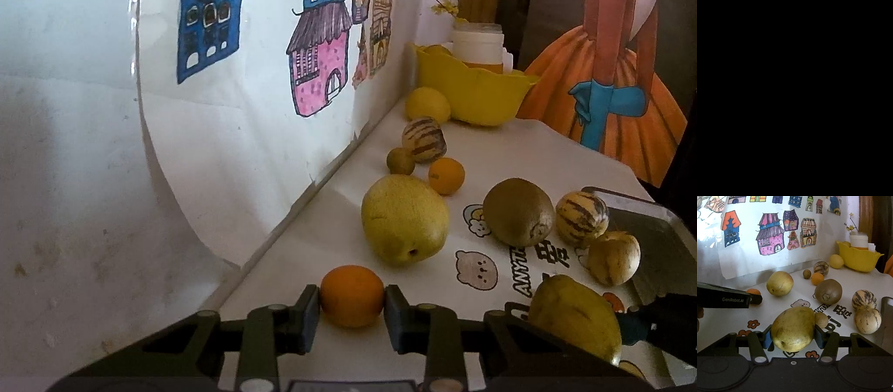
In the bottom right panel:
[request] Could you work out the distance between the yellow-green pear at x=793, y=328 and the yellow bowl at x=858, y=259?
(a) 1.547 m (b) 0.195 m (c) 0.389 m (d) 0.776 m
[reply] (c)
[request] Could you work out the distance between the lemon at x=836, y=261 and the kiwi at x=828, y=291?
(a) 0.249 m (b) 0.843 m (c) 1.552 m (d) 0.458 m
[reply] (a)
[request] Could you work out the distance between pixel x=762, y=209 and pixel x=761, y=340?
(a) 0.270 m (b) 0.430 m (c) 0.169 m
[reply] (a)
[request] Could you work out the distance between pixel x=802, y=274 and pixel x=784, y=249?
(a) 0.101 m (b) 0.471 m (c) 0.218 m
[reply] (a)
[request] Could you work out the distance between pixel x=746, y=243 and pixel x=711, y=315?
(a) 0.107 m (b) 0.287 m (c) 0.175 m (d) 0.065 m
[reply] (c)
